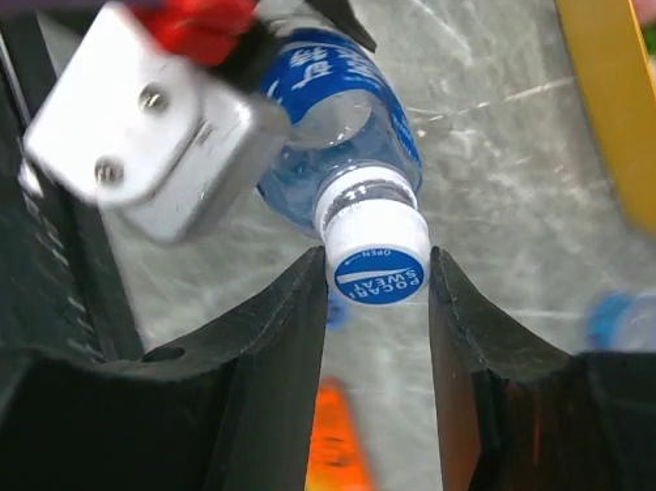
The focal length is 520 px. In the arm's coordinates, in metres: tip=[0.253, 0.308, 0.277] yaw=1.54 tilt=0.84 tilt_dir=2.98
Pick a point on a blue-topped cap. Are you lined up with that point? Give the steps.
Blue-topped cap: at (378, 259)
Spot straight below the gripper: (376, 261)
Error right in the picture: about -0.001 m
Error up in the picture: about 0.004 m
Picture right, in the arm's axes = (cos(yaw), sin(yaw)) = (cos(1.54), sin(1.54)) = (0.031, 1.000)
Picture up, in the arm's axes = (-sin(yaw), cos(yaw)) = (-1.000, 0.031)
Move = error right * picture right + error up * picture up = -0.001 * (0.031, 1.000) + 0.004 * (-1.000, 0.031) = (-0.004, -0.001) m
Target = tip + move = (0.253, 0.308) + (-0.004, -0.001) = (0.249, 0.307) m
Length of the move = sqrt((-0.004)^2 + (-0.001)^2) = 0.004 m
Lined up (within 0.02 m)? 0.004 < 0.02, so yes
